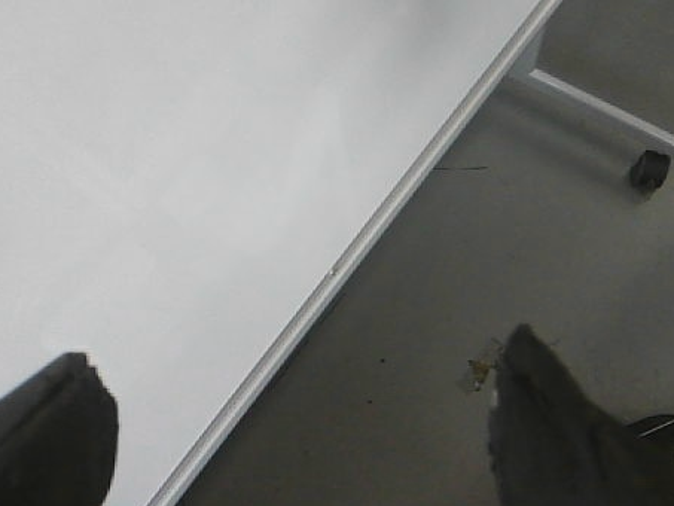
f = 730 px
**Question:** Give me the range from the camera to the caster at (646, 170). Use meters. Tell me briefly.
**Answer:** Along the camera's viewing axis, the caster at (646, 170) is 1.150 m out.

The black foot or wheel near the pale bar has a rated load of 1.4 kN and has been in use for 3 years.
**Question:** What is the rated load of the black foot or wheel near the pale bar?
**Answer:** Its rated load is 1.4 kN.

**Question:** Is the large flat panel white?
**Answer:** Yes, it is white.

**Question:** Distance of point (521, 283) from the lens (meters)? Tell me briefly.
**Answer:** Point (521, 283) sits 1.122 m from the camera.

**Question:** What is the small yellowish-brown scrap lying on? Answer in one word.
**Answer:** Floor

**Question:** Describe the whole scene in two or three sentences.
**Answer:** A large, flat white panel with a silvery metal edge fills the upper left of the view, above a grey floor. A pale metal bar with a black foot or wheel is at the right, and a few bits of debris are scattered on the floor. Two dark, blurry gripper fingers show at the lower left and lower right.

